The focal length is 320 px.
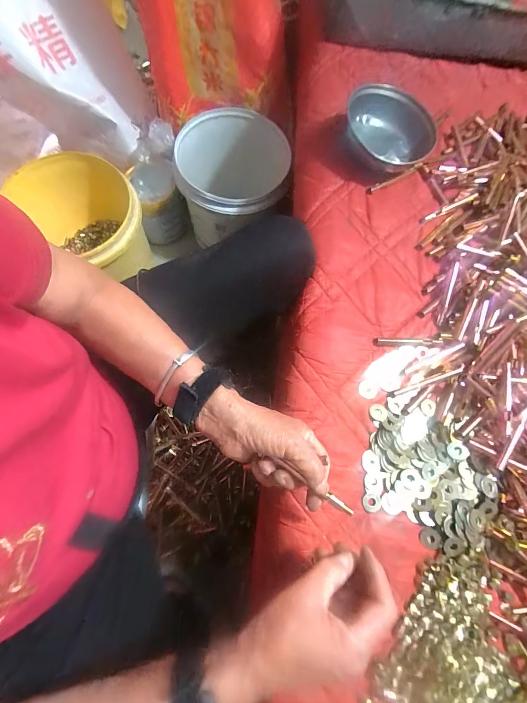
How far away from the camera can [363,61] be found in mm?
570

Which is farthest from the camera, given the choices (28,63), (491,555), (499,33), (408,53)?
(28,63)

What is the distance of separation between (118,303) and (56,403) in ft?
0.388

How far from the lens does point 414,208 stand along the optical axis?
1.608 ft

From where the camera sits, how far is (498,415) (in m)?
0.377

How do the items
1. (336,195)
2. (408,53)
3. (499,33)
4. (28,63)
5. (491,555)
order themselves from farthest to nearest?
(28,63)
(408,53)
(499,33)
(336,195)
(491,555)

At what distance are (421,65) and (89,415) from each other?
0.779 metres

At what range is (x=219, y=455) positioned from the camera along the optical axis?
2.078 ft

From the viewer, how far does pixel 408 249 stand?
18.46 inches

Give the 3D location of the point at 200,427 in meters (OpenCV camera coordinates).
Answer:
(-0.062, 0.075, 0.310)

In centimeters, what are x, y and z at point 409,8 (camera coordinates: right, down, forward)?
(23.1, -54.3, 50.3)

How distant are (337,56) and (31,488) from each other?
779 mm

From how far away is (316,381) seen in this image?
40.1cm

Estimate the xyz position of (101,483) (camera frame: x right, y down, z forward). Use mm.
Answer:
(-164, 134, 318)

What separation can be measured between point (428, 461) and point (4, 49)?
1078 mm

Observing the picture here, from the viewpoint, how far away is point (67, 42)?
70.0cm

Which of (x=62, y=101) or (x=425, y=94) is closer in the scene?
(x=425, y=94)

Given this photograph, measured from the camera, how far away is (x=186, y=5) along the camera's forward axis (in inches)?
23.54

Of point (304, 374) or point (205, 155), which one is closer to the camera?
point (304, 374)

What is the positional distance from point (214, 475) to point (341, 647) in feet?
1.383

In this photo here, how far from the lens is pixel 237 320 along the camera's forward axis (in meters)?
0.445

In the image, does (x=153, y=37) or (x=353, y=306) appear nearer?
(x=353, y=306)

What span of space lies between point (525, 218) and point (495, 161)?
0.329 feet
